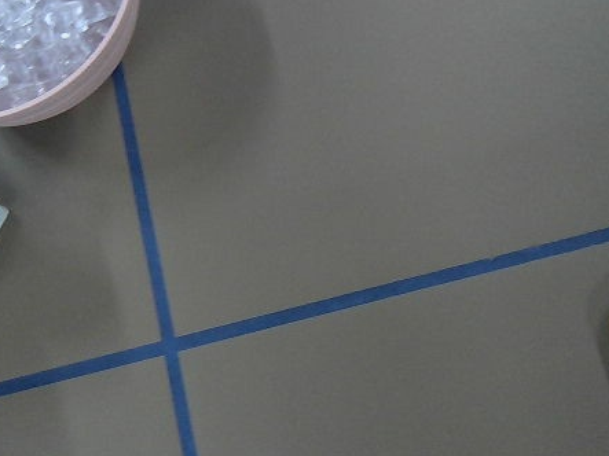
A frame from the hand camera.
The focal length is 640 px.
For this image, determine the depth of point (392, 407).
around 43.9 centimetres
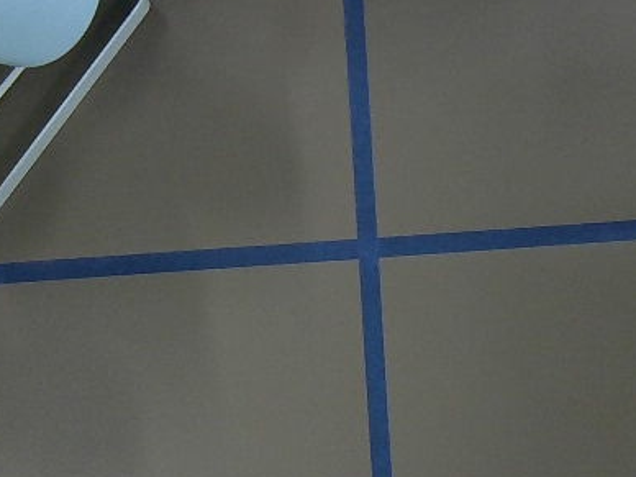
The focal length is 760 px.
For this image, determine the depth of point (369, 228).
around 37.7 centimetres
